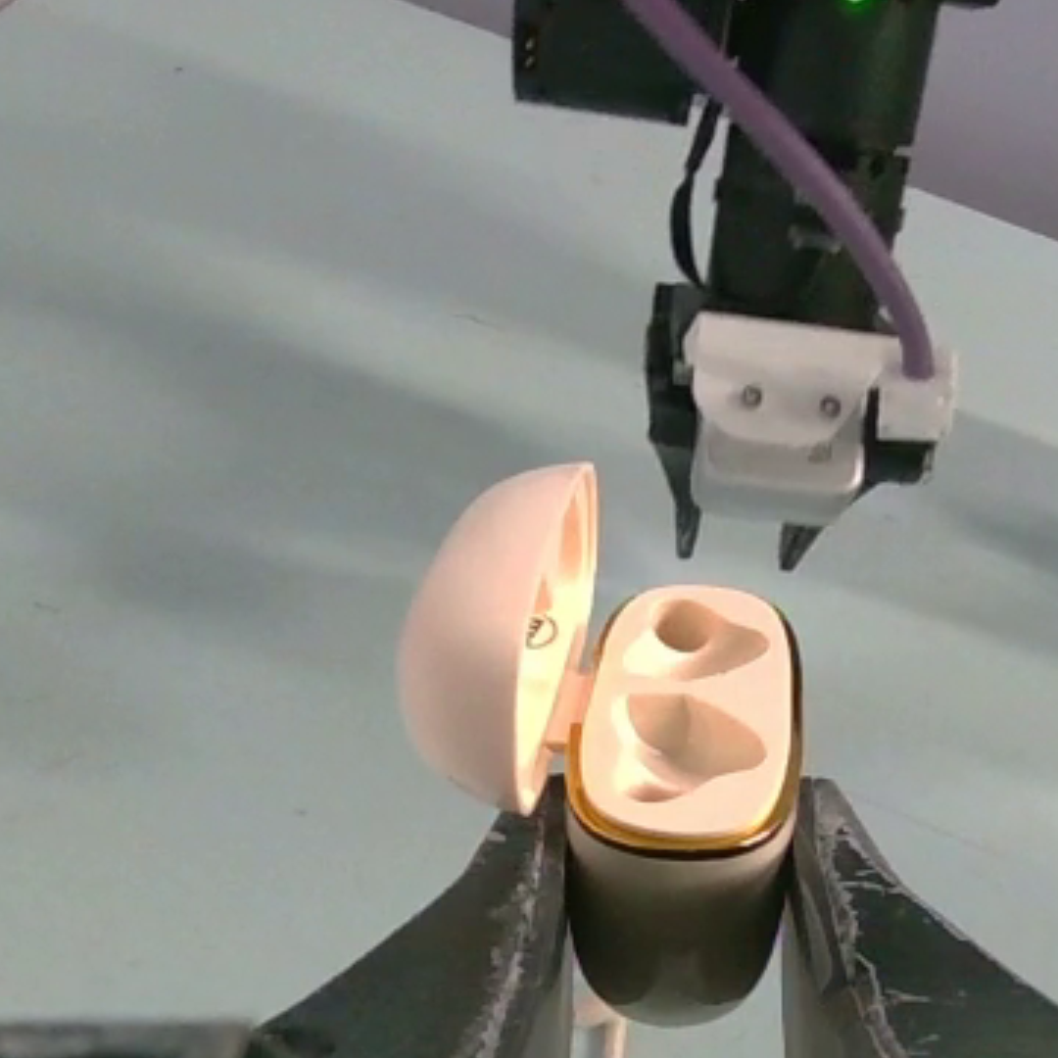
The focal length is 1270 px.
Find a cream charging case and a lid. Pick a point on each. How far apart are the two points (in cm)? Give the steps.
Cream charging case: pixel (659, 700), depth ≈ 13.0 cm
Lid: pixel (495, 615), depth ≈ 11.8 cm
Offset across the image ≈ 1.7 cm
Depth offset = 13.0 − 11.8 = 1.2 cm
Total distance = √(offset across the image² + depth offset²) = √(1.7² + 1.2²) = 2.1 cm
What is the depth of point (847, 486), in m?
0.325
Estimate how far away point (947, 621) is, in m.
0.561
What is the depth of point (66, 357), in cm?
54.0
